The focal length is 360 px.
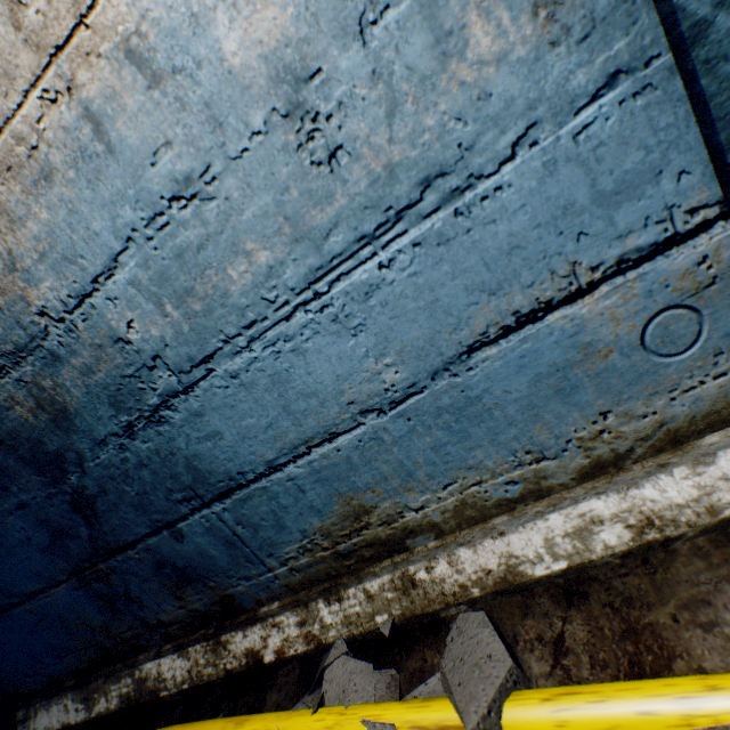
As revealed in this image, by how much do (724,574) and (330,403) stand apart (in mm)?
925

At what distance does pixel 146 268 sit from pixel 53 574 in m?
1.32

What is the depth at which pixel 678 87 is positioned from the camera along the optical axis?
2.02 feet

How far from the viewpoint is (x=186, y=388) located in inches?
38.5

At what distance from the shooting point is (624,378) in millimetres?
819

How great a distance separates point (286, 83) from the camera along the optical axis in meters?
0.69

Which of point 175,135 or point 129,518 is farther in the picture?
point 129,518

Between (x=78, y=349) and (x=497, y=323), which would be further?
(x=78, y=349)

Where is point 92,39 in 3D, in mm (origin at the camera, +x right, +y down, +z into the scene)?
(-520, -623, 698)

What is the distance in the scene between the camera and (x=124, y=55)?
0.70 metres

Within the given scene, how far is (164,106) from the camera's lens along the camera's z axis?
2.39 feet

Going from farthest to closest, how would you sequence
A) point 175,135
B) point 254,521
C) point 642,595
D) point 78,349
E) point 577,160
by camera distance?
1. point 254,521
2. point 78,349
3. point 642,595
4. point 175,135
5. point 577,160

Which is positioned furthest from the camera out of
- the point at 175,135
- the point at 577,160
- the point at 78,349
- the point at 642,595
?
the point at 78,349

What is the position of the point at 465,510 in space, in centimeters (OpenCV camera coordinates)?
(28, 41, 102)

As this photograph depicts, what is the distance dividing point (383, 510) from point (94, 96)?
1178 millimetres

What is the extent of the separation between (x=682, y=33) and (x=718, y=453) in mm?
828

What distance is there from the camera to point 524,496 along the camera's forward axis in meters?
0.98

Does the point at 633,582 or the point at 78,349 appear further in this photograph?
the point at 78,349

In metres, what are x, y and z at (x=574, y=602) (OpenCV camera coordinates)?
(0.51, 0.58, 0.88)

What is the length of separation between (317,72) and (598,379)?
0.85 metres

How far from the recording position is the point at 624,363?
81 cm

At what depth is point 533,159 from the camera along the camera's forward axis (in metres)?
0.68

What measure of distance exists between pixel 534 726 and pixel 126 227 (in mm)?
1340
